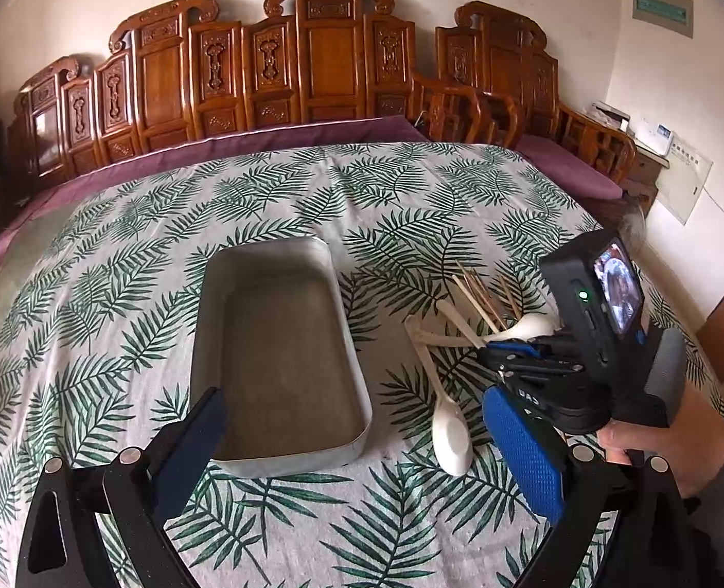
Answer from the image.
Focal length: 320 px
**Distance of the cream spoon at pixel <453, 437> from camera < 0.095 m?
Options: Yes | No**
No

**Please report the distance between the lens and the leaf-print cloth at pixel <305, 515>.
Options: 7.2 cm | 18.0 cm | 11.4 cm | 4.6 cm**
18.0 cm

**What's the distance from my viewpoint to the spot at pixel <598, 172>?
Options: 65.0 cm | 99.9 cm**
99.9 cm

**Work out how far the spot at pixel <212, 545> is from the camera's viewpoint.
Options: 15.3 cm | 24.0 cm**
15.3 cm

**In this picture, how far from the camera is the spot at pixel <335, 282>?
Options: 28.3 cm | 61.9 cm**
28.3 cm

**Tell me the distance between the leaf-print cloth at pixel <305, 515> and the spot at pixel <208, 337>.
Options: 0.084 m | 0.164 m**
0.164 m

